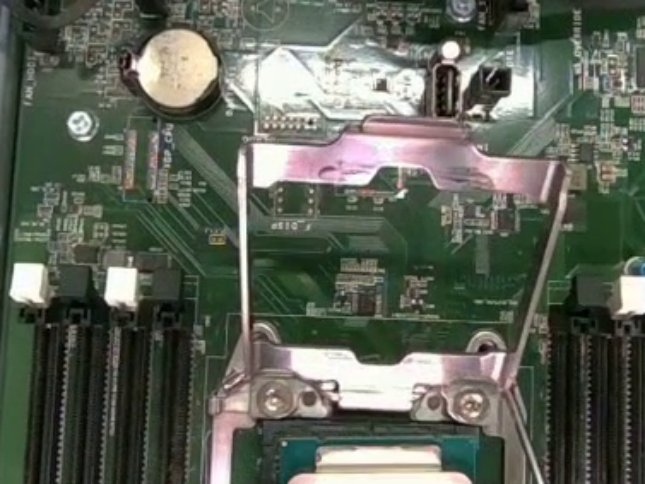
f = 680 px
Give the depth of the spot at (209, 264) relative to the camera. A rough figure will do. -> approx. 168 mm
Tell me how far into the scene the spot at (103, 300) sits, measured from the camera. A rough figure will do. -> approx. 159 mm
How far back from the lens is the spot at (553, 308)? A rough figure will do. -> approx. 167 mm
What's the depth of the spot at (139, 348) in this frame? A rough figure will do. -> approx. 162 mm
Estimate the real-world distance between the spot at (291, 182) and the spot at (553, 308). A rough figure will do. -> approx. 72 mm
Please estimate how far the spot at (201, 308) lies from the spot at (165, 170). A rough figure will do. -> approx. 36 mm
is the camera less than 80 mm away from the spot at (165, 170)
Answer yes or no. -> no
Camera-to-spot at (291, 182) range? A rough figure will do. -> approx. 170 mm
